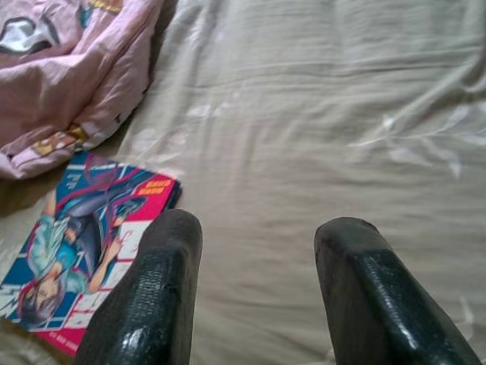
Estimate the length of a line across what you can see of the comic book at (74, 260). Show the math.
Physical size ≈ 20.4 cm
Edges: (32, 331), (132, 166)
Apparent size = √((132 - 32)² + (331 - 166)²) = 193 px
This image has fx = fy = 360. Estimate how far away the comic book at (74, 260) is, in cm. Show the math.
Distance from the camera = focal length × physical size / apparent size = 360 × 20.4 / 193 = 38.1 cm
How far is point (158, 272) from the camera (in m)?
0.065
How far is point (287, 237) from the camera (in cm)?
34.4
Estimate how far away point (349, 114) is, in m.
0.374
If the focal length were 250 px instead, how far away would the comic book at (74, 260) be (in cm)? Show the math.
Distance from the camera = focal length × physical size / apparent size = 250 × 20.4 / 193 = 26.4 cm
